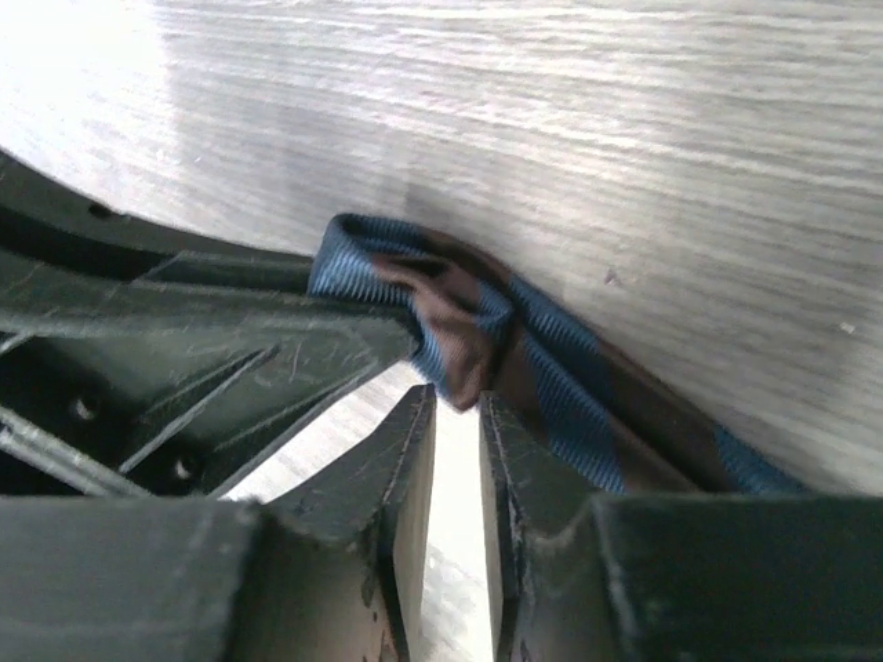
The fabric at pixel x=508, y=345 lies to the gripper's right.
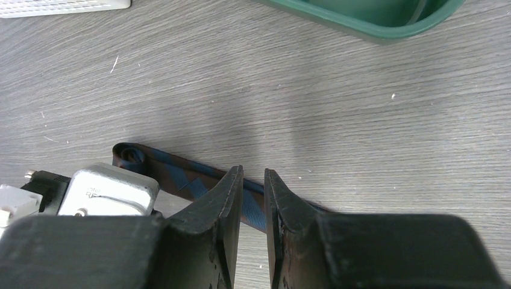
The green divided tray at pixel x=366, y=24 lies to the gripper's right.
